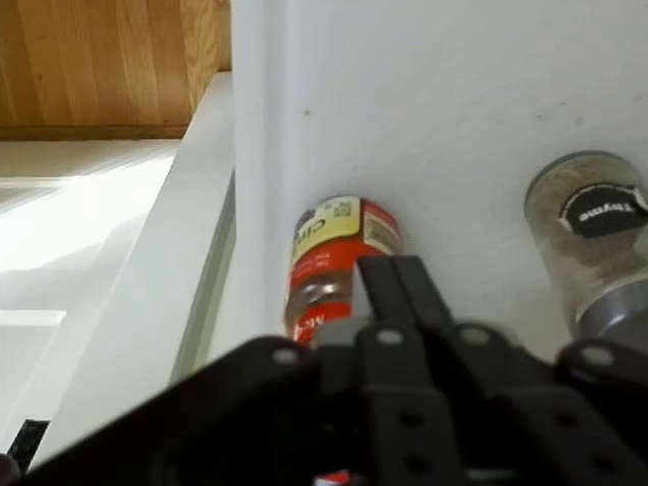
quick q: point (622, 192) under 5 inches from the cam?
No.
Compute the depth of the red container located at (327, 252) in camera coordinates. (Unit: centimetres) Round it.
26
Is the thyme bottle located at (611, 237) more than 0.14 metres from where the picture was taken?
Yes.
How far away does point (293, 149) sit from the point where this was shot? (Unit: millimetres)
293
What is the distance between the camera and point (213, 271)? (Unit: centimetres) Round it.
77
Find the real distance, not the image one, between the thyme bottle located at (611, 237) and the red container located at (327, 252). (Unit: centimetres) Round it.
9
